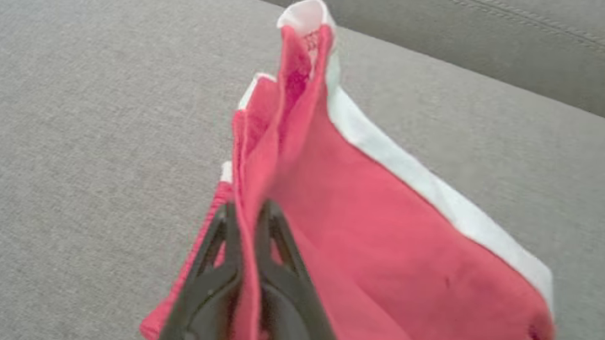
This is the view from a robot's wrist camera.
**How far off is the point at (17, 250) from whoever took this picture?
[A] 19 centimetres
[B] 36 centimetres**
[A] 19 centimetres

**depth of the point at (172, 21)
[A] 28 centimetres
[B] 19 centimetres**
[A] 28 centimetres

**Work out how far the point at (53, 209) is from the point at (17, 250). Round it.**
3 centimetres

